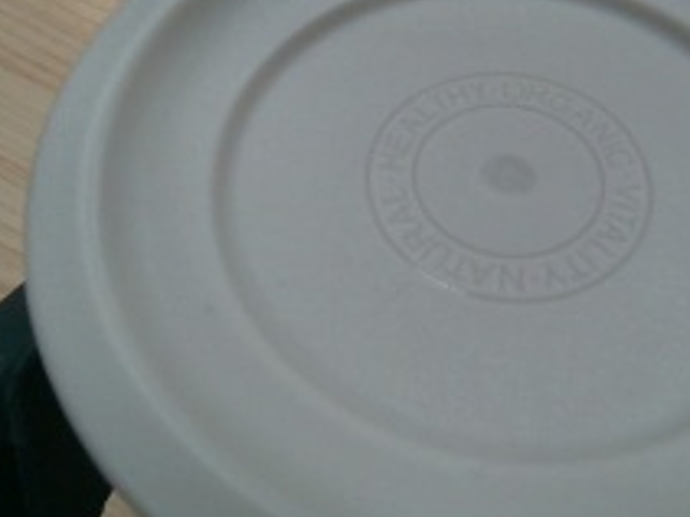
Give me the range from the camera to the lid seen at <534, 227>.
Roughly 7.7 centimeters.

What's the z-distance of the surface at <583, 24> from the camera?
About 8.9 centimeters from the camera.

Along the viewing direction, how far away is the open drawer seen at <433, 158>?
This photo doesn't show any open drawer.

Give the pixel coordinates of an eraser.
I can't answer that: there isn't an eraser in the photo.

